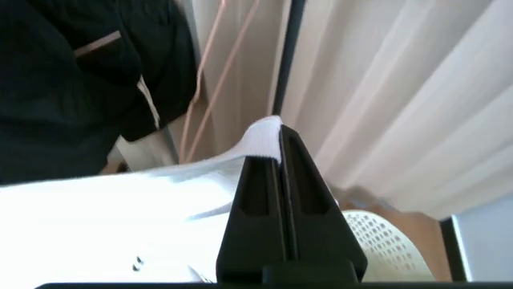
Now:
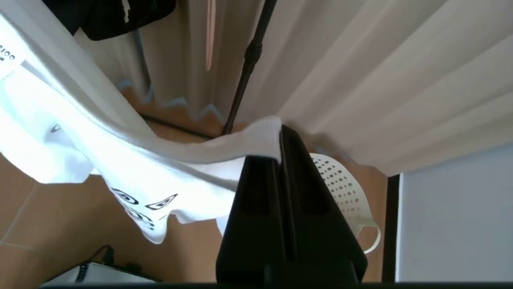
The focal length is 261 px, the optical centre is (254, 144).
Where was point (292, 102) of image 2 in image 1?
[317, 162]
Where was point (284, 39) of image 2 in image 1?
[299, 109]
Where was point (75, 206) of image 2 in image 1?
out of view
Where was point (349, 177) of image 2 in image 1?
[394, 230]
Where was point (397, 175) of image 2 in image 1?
[448, 217]
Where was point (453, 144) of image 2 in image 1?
[502, 179]
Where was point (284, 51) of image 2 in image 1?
[301, 119]
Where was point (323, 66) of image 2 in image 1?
[340, 127]
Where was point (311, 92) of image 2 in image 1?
[334, 150]
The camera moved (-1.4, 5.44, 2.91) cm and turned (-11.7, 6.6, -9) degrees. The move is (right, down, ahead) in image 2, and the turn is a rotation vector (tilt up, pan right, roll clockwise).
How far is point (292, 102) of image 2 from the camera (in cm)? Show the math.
Match in image 1: (317, 162)
Lens distortion: small
Corrected for the turn = (317, 162) rotated by (11.7, -6.6, 9) degrees = (287, 116)
Parallax in y = 116 - 102 = 14 px
Pixels from centre = 116 - 144 = -28 px
Depth = (focal length * move down - pixels from centre * move ahead) / parallax = (261 * 5.44 - (-28) * 2.91) / 14 = (1419.84 - (-81.48)) / 14 = 1501.32 / 14 = 107.2 cm
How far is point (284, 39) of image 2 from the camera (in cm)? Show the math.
Match in image 1: (299, 109)
Lens distortion: small
Corrected for the turn = (299, 109) rotated by (11.7, -6.6, 9) degrees = (279, 59)
Parallax in y = 59 - 39 = 20 px
Pixels from centre = 59 - 144 = -85 px
Depth = (focal length * move down - pixels from centre * move ahead) / parallax = (261 * 5.44 - (-85) * 2.91) / 20 = (1419.84 - (-247.35)) / 20 = 1667.19 / 20 = 83.4 cm
